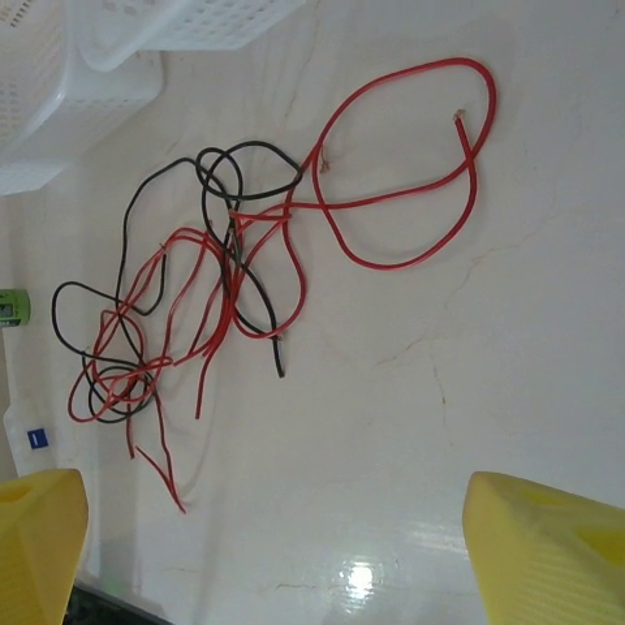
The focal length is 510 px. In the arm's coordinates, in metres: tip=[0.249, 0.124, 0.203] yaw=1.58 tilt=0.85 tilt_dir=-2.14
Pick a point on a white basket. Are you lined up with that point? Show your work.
White basket: pixel (220, 33)
Spot straight below the gripper: (565, 374)
Gap right in the picture ≈ -0.189 m
Gap up in the picture ≈ 0.202 m
Picture right, in the arm's axes = (cos(yaw), sin(yaw)) = (cos(1.58), sin(1.58)) = (-0.009, 1.000)
Picture up, in the arm's axes = (-sin(yaw), cos(yaw)) = (-1.000, -0.009)
Move = gap right × picture right + gap up × picture up = -0.189 × (-0.009, 1.000) + 0.202 × (-1.000, -0.009) = (-0.200, -0.191) m
New position = tip + move = (0.249, 0.124) + (-0.200, -0.191) = (0.049, -0.067) m
Length of the move = √((-0.200)² + (-0.191)²) = 0.277 m
Lined up (within 0.02 m)? 0.277 ≥ 0.02, so no
